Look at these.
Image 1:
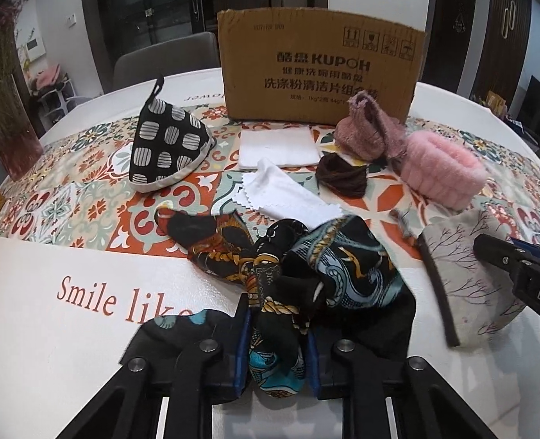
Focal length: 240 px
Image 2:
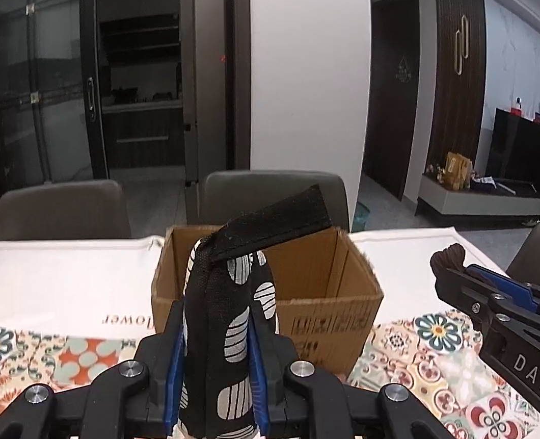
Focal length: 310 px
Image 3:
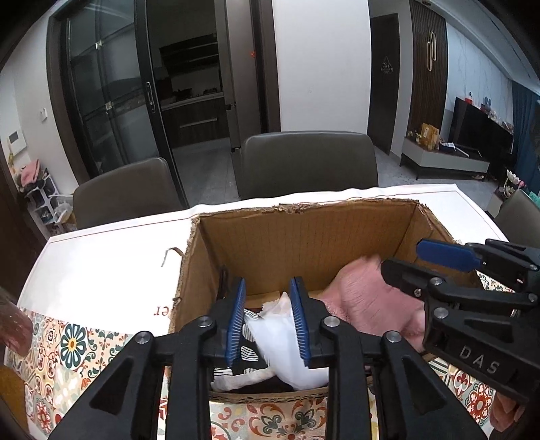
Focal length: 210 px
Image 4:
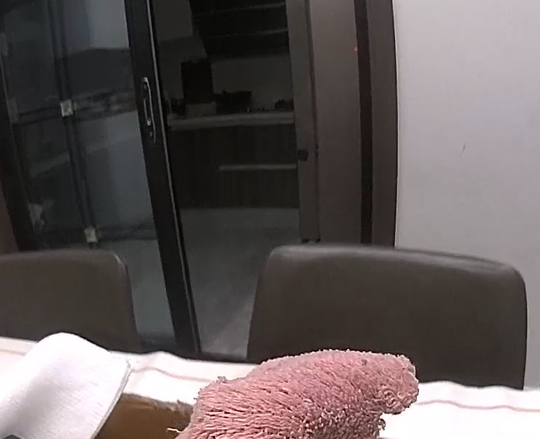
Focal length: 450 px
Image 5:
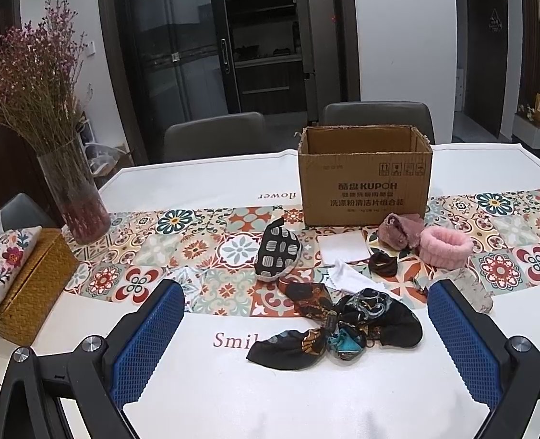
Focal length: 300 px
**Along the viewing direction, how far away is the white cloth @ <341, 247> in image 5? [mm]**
489

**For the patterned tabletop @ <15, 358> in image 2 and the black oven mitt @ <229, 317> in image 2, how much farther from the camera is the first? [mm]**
214

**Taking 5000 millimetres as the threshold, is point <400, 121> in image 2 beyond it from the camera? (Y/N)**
N

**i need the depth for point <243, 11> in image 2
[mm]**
1139

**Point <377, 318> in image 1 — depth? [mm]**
94

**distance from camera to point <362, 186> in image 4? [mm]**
1410

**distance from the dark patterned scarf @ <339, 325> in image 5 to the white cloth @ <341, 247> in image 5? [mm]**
179

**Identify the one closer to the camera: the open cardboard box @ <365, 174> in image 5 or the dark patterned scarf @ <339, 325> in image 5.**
dark patterned scarf

